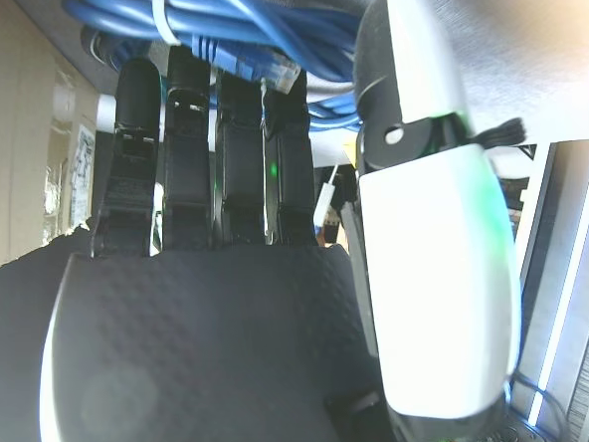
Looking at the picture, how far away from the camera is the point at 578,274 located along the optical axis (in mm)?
438

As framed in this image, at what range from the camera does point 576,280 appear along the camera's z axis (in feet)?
1.44

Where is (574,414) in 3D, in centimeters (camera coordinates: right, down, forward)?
(39.0, 26.9, 39.6)

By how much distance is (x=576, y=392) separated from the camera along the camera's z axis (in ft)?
1.32

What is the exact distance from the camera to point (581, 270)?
0.43 m

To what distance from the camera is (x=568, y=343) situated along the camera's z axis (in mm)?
426

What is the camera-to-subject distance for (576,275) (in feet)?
1.44

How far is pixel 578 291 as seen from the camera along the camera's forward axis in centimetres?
43.2

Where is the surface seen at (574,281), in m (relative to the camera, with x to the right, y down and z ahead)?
(0.417, 0.089, 0.440)

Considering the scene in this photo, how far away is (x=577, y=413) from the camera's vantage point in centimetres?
39.3

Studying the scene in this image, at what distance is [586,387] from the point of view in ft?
1.29
